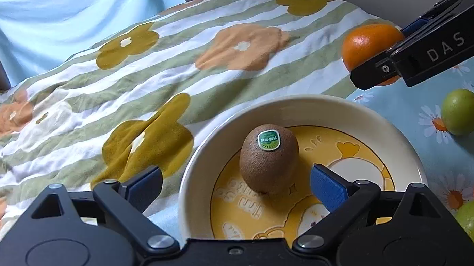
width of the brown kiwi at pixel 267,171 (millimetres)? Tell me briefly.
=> I'd say 48 millimetres.
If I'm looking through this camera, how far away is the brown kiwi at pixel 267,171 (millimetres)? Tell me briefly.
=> 194 millimetres or so.
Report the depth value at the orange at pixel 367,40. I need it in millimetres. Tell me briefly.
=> Depth: 163 millimetres.
